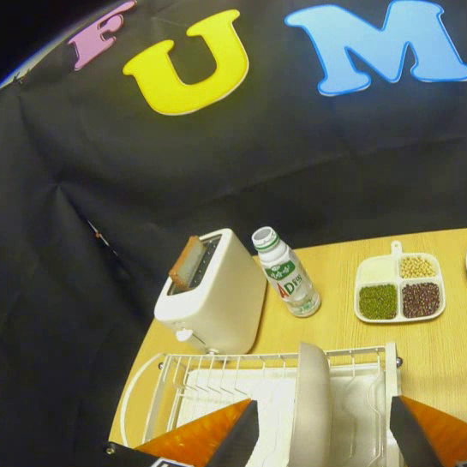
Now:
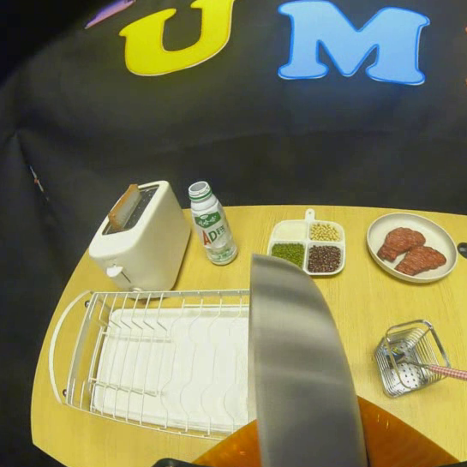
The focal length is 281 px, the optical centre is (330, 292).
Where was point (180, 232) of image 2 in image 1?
[252, 286]
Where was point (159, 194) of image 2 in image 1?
[223, 245]
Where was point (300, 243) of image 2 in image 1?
[390, 284]
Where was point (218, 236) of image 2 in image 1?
[295, 287]
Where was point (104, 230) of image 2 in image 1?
[169, 290]
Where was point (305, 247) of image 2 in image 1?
[397, 287]
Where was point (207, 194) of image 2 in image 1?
[274, 241]
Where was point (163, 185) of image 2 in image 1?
[226, 234]
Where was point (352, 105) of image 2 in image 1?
[411, 114]
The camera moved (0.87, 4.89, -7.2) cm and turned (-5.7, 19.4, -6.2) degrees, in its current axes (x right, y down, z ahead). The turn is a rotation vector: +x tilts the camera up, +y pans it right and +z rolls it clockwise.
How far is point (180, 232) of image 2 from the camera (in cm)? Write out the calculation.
Same point in image 1: (252, 286)
Lens distortion: too large to triangulate
Estimated depth ≈ 52.4 cm
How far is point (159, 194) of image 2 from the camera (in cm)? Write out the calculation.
Same point in image 1: (223, 245)
Lens distortion: too large to triangulate
Estimated depth ≈ 44.0 cm
